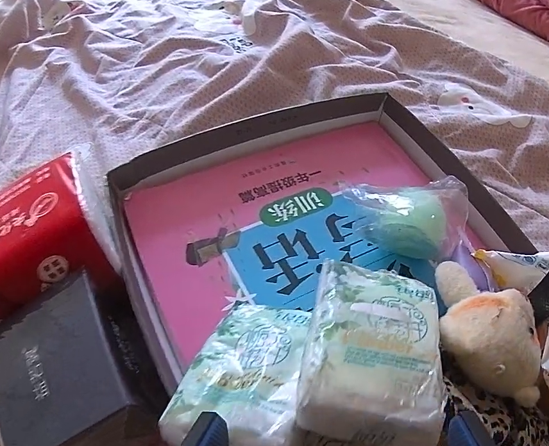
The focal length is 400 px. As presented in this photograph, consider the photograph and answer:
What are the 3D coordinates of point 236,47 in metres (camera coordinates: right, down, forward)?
(-0.049, -0.206, 0.427)

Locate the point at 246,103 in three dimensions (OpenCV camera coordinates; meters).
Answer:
(-0.026, -0.101, 0.321)

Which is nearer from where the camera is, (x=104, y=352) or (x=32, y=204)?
(x=104, y=352)

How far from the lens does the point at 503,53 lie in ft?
1.552

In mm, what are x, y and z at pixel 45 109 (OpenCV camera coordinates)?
(-246, -134, 361)

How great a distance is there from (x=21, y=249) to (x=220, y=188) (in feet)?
0.459

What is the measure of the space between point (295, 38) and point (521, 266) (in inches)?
11.90

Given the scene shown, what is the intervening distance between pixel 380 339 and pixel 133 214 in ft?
0.598

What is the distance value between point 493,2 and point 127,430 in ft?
2.775

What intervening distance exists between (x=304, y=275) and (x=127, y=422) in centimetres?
13.0

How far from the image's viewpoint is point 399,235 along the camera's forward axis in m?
0.210

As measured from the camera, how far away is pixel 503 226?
0.765 ft

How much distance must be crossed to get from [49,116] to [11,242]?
0.832ft

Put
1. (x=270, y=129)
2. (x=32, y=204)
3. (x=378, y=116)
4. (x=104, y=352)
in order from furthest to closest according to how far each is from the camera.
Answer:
1. (x=378, y=116)
2. (x=270, y=129)
3. (x=32, y=204)
4. (x=104, y=352)

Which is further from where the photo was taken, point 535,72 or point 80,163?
point 535,72

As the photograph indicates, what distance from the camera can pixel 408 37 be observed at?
0.416 m

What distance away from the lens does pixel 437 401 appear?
0.115m

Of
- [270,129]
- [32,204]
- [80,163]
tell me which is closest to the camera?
[32,204]

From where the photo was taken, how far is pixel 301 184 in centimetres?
27.3

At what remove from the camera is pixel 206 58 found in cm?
38.1

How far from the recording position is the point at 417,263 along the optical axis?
22.8 cm

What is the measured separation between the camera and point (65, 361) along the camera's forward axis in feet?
0.477

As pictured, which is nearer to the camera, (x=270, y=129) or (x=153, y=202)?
(x=153, y=202)
